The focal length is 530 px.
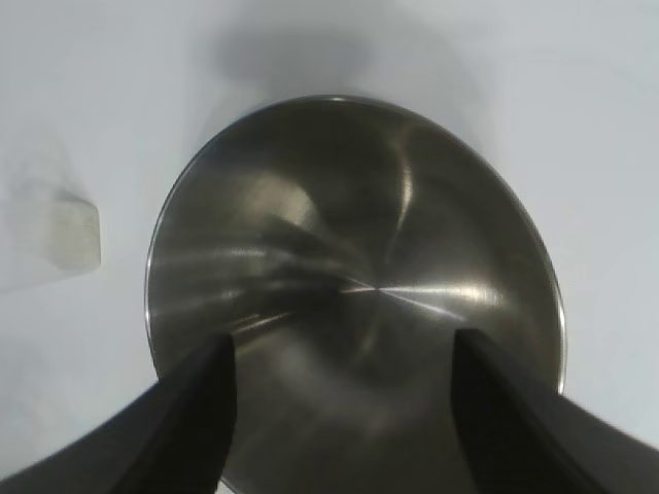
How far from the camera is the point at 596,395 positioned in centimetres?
27.8

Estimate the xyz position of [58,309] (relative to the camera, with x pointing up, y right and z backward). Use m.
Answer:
(-0.048, -0.179, -0.347)

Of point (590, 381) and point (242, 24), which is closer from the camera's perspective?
point (590, 381)

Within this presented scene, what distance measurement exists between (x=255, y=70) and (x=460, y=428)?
297 mm

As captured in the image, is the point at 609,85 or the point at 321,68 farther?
the point at 321,68

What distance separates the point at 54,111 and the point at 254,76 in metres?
0.17

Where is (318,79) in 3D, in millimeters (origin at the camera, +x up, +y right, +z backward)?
(100, -9, -340)

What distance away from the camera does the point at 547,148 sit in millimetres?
291

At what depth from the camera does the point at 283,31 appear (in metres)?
0.35

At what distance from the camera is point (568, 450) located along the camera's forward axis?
7.2 centimetres

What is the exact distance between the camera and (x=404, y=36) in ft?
1.05

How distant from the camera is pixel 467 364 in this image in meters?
0.11

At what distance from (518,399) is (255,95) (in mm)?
306

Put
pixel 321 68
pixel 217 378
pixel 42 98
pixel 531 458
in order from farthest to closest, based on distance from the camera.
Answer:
pixel 42 98 > pixel 321 68 > pixel 217 378 > pixel 531 458

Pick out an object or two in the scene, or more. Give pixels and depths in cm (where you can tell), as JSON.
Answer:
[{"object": "table", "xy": [577, 124], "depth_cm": 28.6}, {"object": "rice container", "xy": [360, 279]}, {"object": "rice scoop", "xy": [75, 235], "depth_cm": 32.6}]

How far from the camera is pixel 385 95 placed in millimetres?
323

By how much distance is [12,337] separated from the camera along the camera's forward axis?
35.3 centimetres

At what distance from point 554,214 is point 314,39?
0.18 meters
